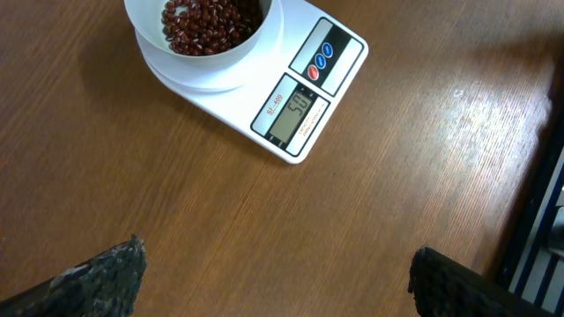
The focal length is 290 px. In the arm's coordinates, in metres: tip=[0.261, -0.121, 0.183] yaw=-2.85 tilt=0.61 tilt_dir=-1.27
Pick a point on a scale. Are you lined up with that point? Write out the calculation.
Scale: at (273, 95)
Where the gripper would land if lowered straight down: (281, 222)
Offset right in the image ≈ -0.009 m
Offset up in the image ≈ 0.125 m
Image right, in the arm's axes = (cos(yaw), sin(yaw)) = (cos(-2.85), sin(-2.85)) = (-0.958, -0.287)
Image up, in the arm's axes = (-sin(yaw), cos(yaw)) = (0.287, -0.958)
Move = offset right · image right + offset up · image up = -0.009 · (-0.958, -0.287) + 0.125 · (0.287, -0.958) = (0.044, -0.117) m
Goal = tip + move = (0.261, -0.121) + (0.044, -0.117) = (0.305, -0.238) m
Length of the move = √(0.044² + (-0.117)²) = 0.125 m
Lined up (within 0.02 m)? 0.125 ≥ 0.02, so no
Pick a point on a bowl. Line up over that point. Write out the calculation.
Bowl: at (150, 18)
Where the gripper would land if lowered straight down: (281, 222)
Offset right in the image ≈ -0.117 m
Offset up in the image ≈ 0.177 m
Image right, in the arm's axes = (cos(yaw), sin(yaw)) = (cos(-2.85), sin(-2.85)) = (-0.958, -0.287)
Image up, in the arm's axes = (-sin(yaw), cos(yaw)) = (0.287, -0.958)
Move = offset right · image right + offset up · image up = -0.117 · (-0.958, -0.287) + 0.177 · (0.287, -0.958) = (0.163, -0.136) m
Goal = tip + move = (0.261, -0.121) + (0.163, -0.136) = (0.424, -0.257) m
Length of the move = √(0.163² + (-0.136)²) = 0.212 m
Lined up before moving (within 0.02 m)? 0.212 ≥ 0.02, so no
